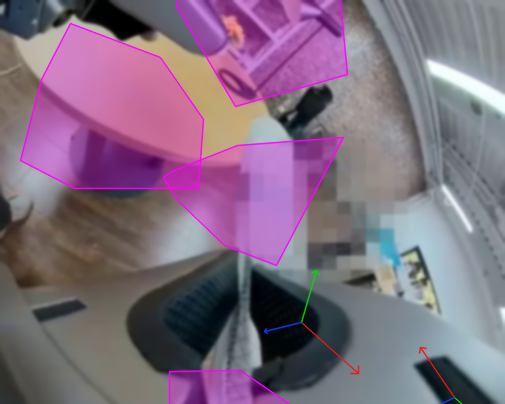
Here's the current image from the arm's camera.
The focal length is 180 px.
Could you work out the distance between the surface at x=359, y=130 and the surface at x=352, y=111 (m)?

0.48 m

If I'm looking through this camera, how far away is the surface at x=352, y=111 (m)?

2.69 m

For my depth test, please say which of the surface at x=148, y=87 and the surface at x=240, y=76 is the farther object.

The surface at x=240, y=76

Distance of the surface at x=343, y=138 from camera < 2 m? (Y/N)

N

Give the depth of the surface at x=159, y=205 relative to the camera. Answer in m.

1.00 m

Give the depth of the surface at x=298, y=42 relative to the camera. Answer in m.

1.88 m

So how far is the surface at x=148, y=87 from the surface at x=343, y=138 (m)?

3.67 m

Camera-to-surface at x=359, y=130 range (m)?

2.99 m

